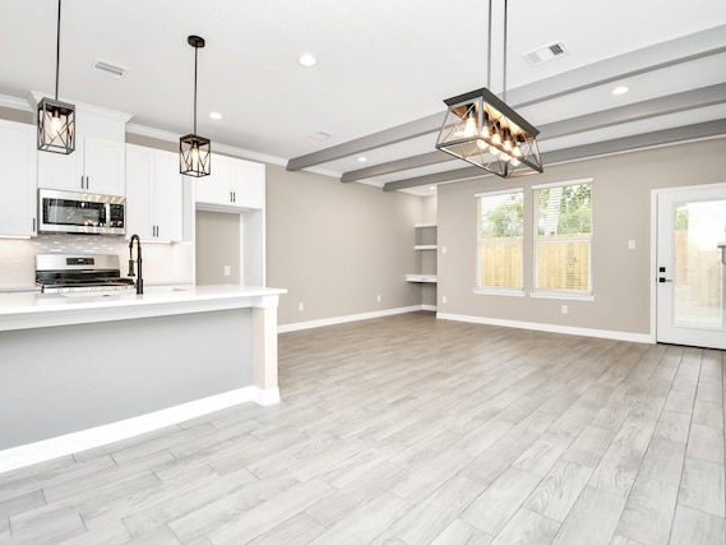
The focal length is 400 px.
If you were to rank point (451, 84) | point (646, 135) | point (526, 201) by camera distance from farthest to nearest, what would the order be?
point (526, 201) → point (646, 135) → point (451, 84)

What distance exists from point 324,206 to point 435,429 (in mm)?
5039

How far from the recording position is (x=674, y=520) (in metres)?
1.77

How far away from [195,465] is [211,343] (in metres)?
1.02

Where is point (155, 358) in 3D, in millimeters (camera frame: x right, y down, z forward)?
(-1446, 593, 2785)

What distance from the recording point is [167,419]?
2.81 m

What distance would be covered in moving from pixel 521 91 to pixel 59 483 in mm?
4468

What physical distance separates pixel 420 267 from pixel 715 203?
525cm

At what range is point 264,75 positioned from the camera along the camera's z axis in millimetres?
3578

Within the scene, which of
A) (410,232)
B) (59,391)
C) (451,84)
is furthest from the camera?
(410,232)

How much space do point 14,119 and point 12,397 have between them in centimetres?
331

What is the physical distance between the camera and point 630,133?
509 centimetres

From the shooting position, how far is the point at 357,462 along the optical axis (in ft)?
7.49

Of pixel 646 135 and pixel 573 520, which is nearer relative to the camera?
pixel 573 520

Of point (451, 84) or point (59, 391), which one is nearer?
point (59, 391)

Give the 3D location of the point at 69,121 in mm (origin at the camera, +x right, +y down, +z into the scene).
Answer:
(-1816, -932, 2477)

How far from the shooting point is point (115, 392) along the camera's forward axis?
2.60 meters

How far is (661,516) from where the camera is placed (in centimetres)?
180

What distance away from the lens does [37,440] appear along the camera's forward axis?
2315mm

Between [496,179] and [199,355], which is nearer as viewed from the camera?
[199,355]

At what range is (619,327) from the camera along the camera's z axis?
5.70m

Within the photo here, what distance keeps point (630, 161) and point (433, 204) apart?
4.19m

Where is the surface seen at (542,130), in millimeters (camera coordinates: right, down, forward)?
(2137, -1685, 4769)
